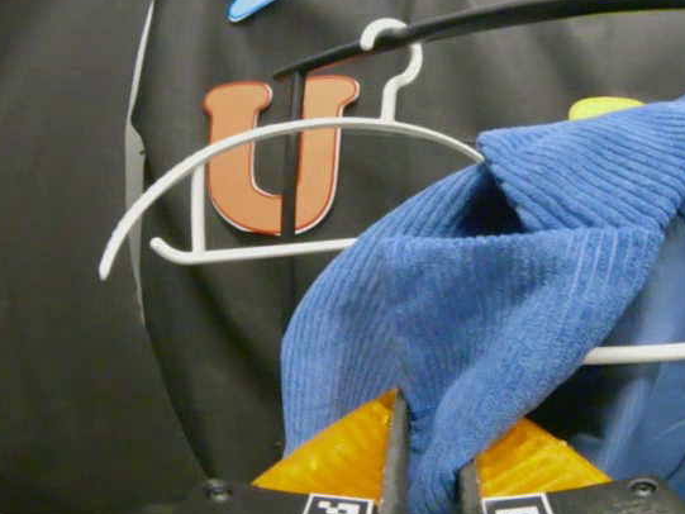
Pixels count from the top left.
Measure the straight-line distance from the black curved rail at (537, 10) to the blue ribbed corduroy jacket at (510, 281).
0.168 m

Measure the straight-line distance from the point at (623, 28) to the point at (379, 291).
0.571 m

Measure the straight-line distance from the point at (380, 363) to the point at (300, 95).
0.325 m

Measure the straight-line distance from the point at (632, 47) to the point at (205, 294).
0.848 m

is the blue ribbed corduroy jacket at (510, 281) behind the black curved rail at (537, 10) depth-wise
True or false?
False

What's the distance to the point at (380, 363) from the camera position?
0.131 m

